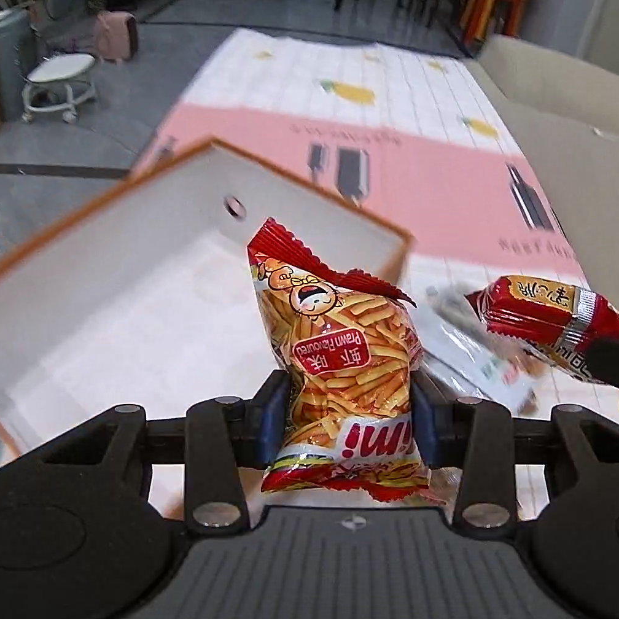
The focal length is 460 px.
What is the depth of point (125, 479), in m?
0.068
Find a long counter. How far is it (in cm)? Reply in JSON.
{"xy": [412, 84], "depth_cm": 88.5}
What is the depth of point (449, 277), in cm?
48.9
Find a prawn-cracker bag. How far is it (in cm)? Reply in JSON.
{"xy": [345, 348], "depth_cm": 12.9}
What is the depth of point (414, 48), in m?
2.496
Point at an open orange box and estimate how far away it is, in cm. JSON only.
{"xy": [105, 305], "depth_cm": 37.1}
